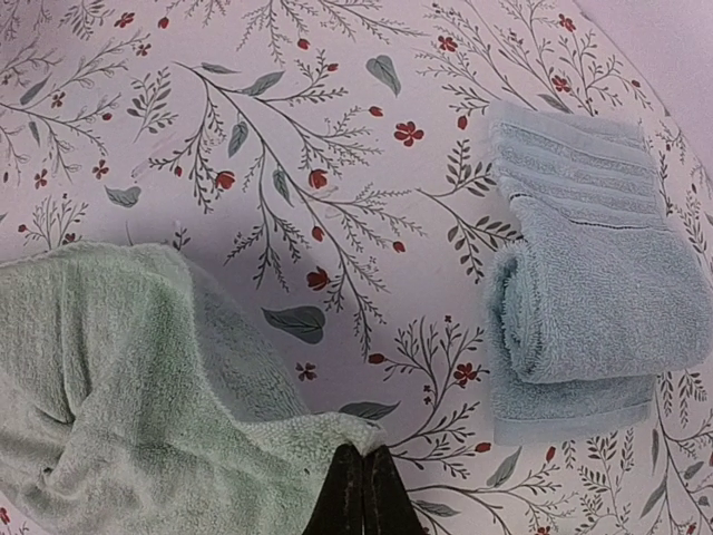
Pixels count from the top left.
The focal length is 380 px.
[INFO] distance camera to the spot at pixel (575,164): 8.3 inches
[INFO] farther of the spot at pixel (529,343) and the spot at pixel (247,302): the spot at pixel (247,302)
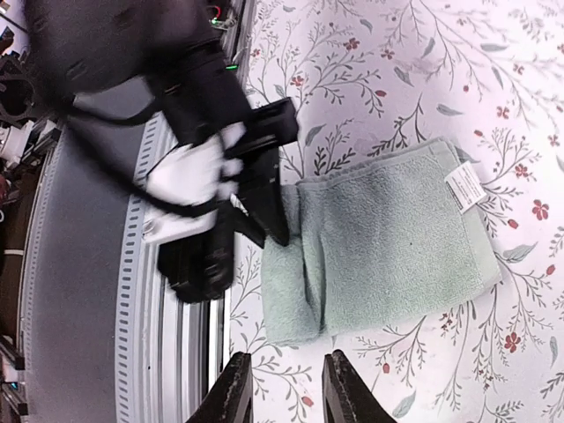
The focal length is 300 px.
[INFO] distance camera to the spot at pixel (486,404): 6.1 inches
[INFO] farther of the spot at pixel (180,384) and the spot at pixel (357,236): the spot at pixel (180,384)
